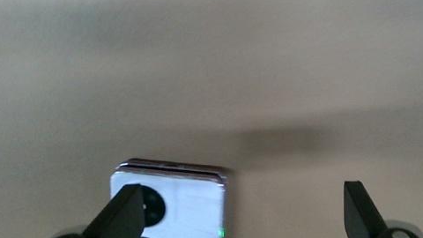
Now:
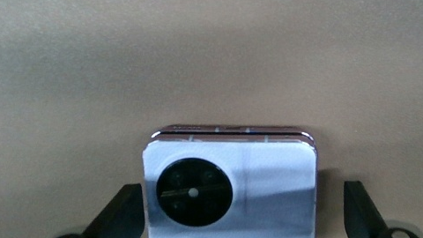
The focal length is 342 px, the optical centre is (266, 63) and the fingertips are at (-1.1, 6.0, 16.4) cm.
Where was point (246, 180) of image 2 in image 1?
[176, 202]
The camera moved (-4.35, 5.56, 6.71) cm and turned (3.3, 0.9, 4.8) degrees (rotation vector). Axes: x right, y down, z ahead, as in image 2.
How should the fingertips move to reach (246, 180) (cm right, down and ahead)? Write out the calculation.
Match in image 1: (176, 202)
Lens distortion: small
Corrected for the turn = (176, 202) rotated by (-3.3, -0.9, -4.8) degrees = (181, 234)
Disparity in x = 181 - 246 = -65 px
Pixels from centre = 181 - 266 = -85 px
Depth = (focal length · move right - pixels from centre · move ahead) / disparity = (342 · (-4.35) - (-85) · 6.71) / (-65) = (-1487.7 - (-570.35)) / (-65) = -917.35 / (-65) = 14.1 cm
Right of the camera = (x - centre x) · depth / focal length = (246 - 266) · 14.1 / 342 = -0.8 cm
Down from the camera = (y - centre y) · depth / focal length = (180 - 63) · 14.1 / 342 = 4.8 cm
From the fingertips = (right, down, depth) - fingertips = (-0.8, 4.8, 14.1) - (-1.1, 6.0, 16.4) = (0.3, -1.2, -2.3) cm
Between the fingers? maybe
